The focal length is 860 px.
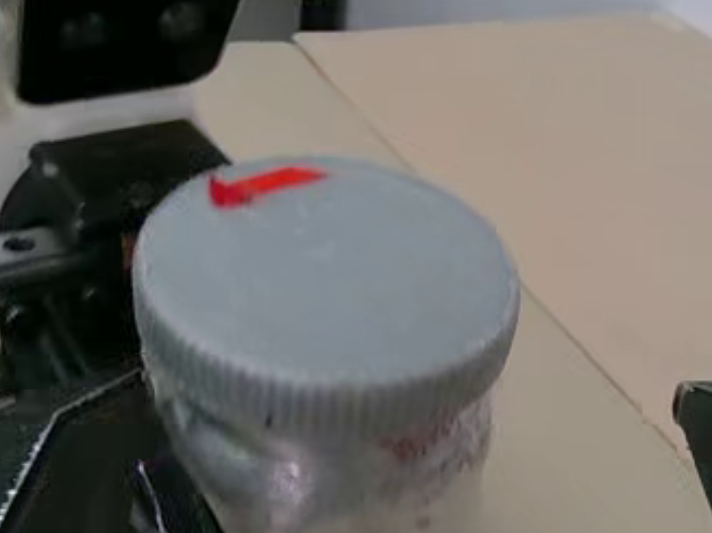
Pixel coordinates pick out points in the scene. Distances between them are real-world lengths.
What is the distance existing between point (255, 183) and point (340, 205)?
1.3 centimetres

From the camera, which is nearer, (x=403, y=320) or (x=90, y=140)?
(x=403, y=320)

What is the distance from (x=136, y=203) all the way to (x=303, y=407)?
0.08 metres

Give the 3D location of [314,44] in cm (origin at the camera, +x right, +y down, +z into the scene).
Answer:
(-3.4, -18.3, 72.5)

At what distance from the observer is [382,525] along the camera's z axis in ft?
0.34

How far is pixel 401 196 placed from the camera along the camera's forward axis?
119mm

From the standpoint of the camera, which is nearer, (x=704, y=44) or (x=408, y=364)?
(x=408, y=364)

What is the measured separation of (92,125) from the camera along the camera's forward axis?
172 mm

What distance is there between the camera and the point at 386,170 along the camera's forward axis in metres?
0.13

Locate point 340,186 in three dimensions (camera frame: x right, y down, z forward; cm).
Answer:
(-0.2, -1.1, 12.0)

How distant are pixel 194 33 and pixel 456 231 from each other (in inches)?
2.95

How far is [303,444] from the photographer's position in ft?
0.30

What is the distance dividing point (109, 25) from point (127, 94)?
2.0 centimetres

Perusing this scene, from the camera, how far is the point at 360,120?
611 mm

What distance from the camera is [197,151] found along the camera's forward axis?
0.17m

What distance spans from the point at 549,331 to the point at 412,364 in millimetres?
361

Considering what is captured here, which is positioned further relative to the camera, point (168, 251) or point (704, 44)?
point (704, 44)

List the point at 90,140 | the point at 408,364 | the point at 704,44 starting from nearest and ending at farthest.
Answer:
the point at 408,364
the point at 90,140
the point at 704,44

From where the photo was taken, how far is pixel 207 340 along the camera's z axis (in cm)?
9.1

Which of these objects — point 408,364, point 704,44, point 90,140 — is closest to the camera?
point 408,364

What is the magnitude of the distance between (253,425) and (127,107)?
3.95 inches

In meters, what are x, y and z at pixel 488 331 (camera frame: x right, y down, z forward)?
(0.015, 0.007, 0.098)

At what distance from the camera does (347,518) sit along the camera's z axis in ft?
0.33
